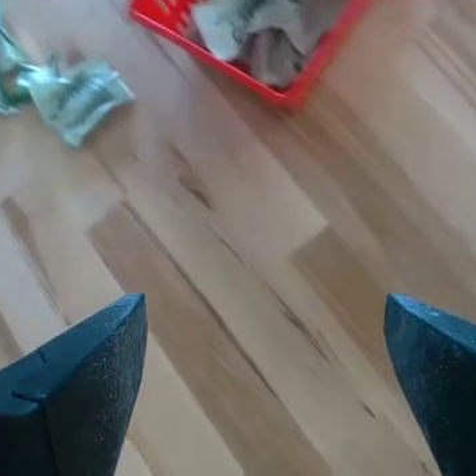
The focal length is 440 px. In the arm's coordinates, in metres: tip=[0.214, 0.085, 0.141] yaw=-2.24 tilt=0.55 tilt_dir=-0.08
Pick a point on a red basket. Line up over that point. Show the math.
Red basket: pixel (152, 11)
Spot straight below the gripper: (336, 289)
Error right in the picture ≈ -0.097 m
Error up in the picture ≈ 0.162 m
Picture right, in the arm's axes = (cos(yaw), sin(yaw)) = (cos(-2.24), sin(-2.24)) = (-0.620, -0.784)
Picture up, in the arm's axes = (-sin(yaw), cos(yaw)) = (0.784, -0.620)
Move = error right · picture right + error up · picture up = -0.097 · (-0.620, -0.784) + 0.162 · (0.784, -0.620) = (0.187, -0.024) m
Goal = tip + move = (0.214, 0.085) + (0.187, -0.024) = (0.401, 0.061) m
Distance to move = √(0.187² + (-0.024)²) = 0.189 m
Lined up to begin with (within 0.02 m)? 0.189 ≥ 0.02, so no
